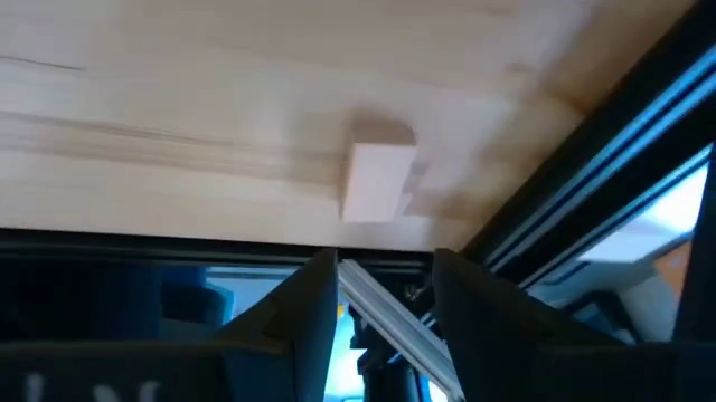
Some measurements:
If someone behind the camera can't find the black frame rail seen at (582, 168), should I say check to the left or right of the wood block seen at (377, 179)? right
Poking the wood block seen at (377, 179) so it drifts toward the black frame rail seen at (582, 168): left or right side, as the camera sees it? left
